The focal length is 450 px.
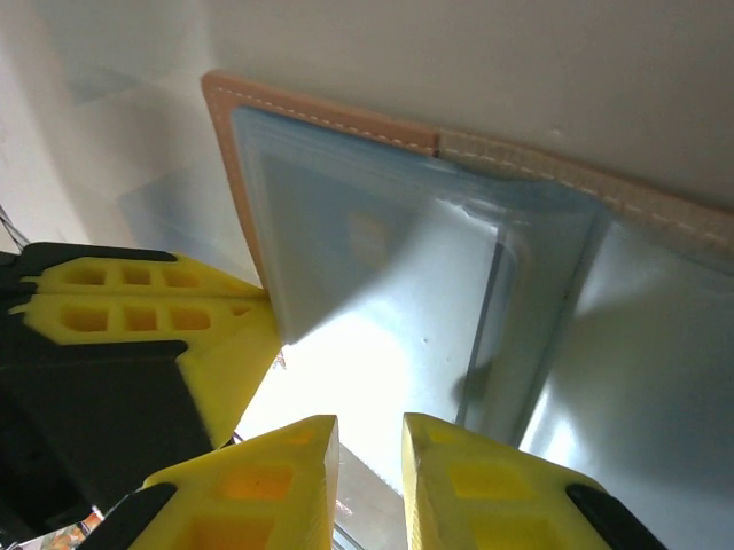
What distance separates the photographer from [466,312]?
0.075 meters

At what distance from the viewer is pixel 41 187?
29.7 centimetres

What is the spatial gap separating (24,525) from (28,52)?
6.80 inches

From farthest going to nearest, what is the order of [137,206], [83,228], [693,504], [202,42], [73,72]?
[83,228] > [137,206] > [73,72] > [202,42] > [693,504]

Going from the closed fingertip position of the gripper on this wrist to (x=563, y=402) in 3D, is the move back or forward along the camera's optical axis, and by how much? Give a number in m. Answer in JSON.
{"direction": "back", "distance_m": 0.018}

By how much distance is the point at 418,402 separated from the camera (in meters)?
0.101

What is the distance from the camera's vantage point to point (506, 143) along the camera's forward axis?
0.065m

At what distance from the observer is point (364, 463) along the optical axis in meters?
0.167

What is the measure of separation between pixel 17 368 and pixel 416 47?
0.312ft

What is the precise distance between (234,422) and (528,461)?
0.081m

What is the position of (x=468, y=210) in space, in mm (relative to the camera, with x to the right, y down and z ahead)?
(15, -9, 65)

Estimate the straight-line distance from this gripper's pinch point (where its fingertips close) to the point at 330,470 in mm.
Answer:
15

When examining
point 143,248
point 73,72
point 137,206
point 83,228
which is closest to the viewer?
point 73,72

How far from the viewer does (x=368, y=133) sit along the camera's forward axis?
7.8cm

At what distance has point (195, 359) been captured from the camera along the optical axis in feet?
0.346

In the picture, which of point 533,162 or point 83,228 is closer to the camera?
point 533,162

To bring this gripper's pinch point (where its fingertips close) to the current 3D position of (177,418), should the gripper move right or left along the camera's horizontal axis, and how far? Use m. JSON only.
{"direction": "left", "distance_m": 0.048}

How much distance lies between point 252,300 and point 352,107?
0.235 feet

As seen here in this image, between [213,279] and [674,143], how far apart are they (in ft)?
0.393

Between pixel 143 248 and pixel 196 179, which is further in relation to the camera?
pixel 143 248

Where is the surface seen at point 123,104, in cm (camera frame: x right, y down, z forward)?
(-7.8, -5.5, 14.5)

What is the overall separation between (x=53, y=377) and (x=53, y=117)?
0.163m

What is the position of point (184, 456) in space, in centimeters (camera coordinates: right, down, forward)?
(-4.8, 4.8, 11.8)

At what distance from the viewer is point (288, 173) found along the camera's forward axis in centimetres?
8.9

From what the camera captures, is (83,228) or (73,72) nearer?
(73,72)

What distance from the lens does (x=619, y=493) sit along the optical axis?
0.080m

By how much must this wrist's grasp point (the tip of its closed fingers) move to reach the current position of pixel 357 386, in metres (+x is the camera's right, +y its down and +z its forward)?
(-0.003, -0.004, 0.025)
